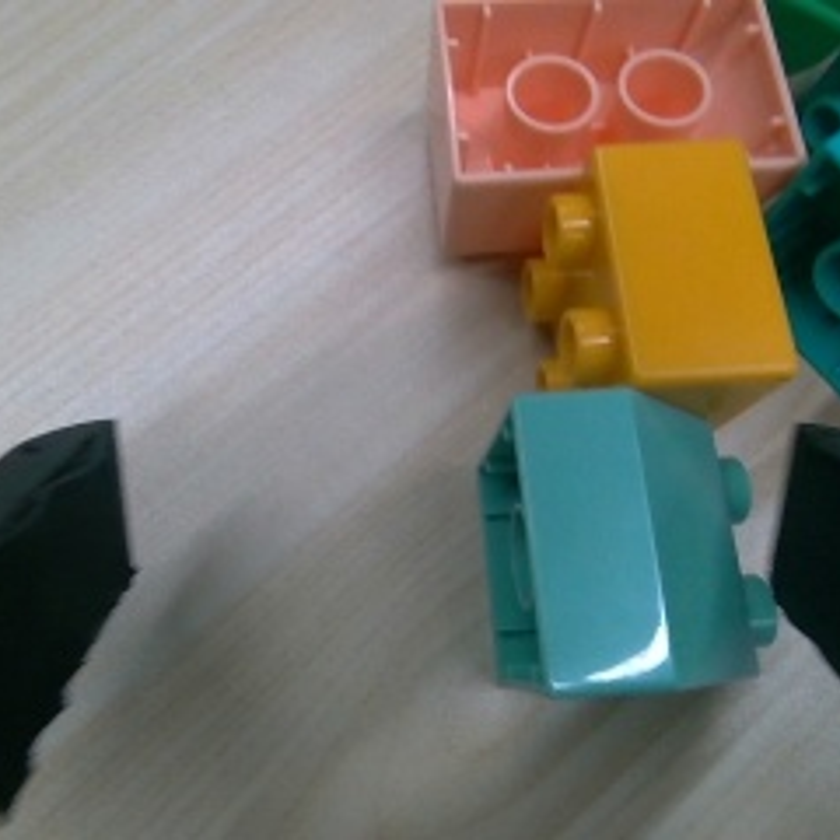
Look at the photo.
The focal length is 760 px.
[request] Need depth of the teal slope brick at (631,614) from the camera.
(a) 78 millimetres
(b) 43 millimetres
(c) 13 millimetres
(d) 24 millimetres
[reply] a
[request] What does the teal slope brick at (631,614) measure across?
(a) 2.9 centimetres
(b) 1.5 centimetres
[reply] a
